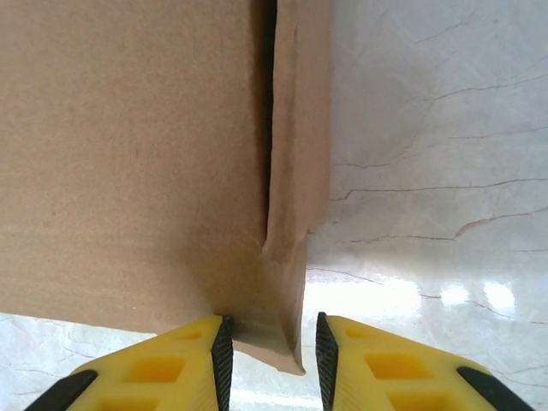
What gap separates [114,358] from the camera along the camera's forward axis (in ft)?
0.22

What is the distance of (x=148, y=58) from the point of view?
87 millimetres

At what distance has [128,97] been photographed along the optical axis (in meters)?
0.09

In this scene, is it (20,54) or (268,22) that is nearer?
(268,22)

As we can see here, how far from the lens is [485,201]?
97mm

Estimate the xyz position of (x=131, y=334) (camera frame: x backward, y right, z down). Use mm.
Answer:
(-158, -66, 60)

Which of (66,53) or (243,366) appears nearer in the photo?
(66,53)

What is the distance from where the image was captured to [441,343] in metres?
0.11

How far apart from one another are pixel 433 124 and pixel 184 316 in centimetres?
9.4

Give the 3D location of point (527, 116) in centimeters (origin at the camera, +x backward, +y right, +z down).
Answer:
(-8.8, 6.8, -2.4)

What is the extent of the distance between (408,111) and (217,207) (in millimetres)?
61

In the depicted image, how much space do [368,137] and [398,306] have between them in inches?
2.29

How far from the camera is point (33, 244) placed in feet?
0.40

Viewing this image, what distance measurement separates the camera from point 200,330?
3.15 inches

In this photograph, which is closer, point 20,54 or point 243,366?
point 20,54

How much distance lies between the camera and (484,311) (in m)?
0.11

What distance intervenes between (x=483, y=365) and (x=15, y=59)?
179mm
